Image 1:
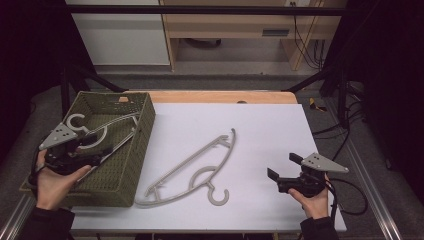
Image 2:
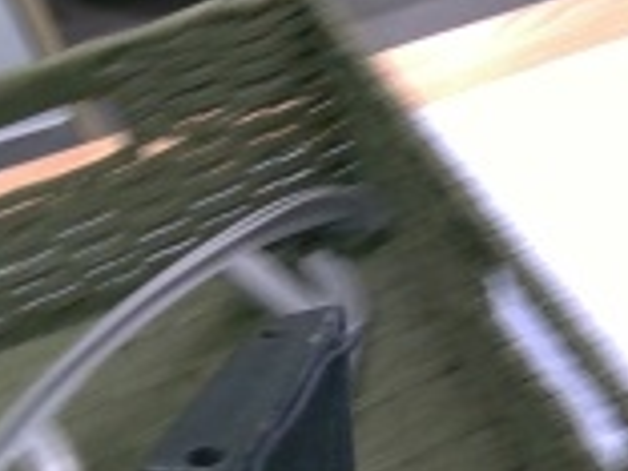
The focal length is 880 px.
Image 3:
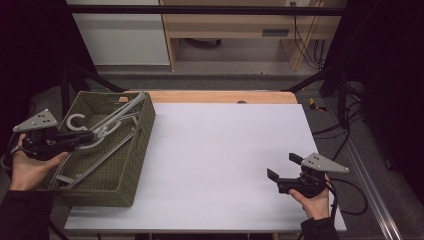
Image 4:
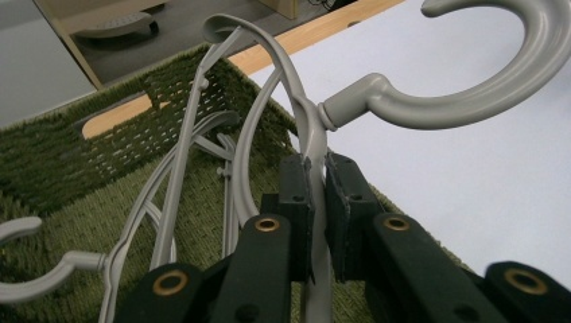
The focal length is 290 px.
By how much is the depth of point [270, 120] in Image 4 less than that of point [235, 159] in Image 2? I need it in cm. 9.3 cm
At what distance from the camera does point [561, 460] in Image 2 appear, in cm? 24.9 cm
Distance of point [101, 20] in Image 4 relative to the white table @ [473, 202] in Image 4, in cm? 143.6 cm
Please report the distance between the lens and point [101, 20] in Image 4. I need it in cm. 118.7 cm
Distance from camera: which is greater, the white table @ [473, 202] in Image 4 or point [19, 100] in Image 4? Point [19, 100] in Image 4
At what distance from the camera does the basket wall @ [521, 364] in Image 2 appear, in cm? 25.7 cm
